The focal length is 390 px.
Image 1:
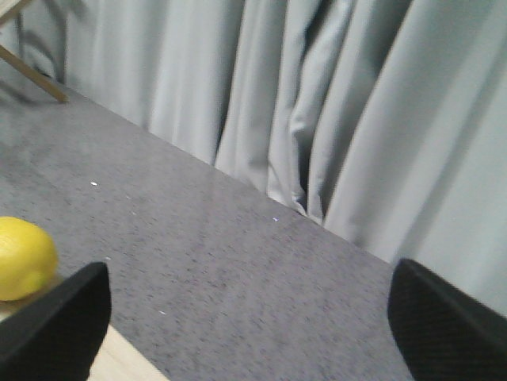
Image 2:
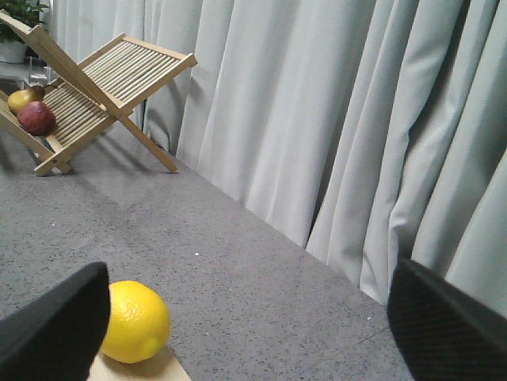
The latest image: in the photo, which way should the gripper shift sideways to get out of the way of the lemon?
Right.
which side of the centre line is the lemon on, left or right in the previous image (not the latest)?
Left.
